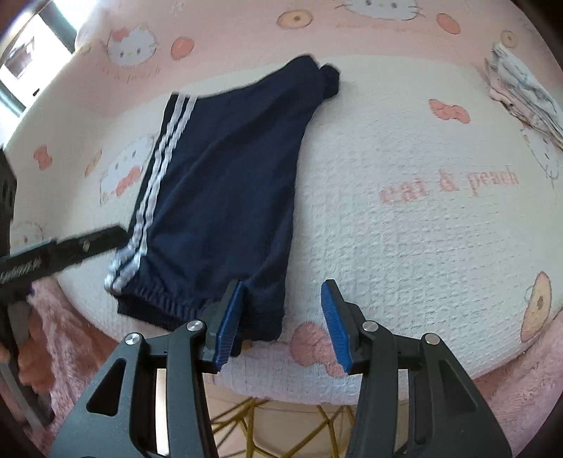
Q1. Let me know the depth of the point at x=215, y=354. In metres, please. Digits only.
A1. 0.07

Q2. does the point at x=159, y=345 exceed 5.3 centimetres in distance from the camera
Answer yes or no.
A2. yes

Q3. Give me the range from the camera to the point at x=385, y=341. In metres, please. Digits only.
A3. 0.07

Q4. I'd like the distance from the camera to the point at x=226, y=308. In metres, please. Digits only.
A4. 0.10

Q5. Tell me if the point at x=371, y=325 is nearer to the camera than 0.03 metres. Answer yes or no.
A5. no

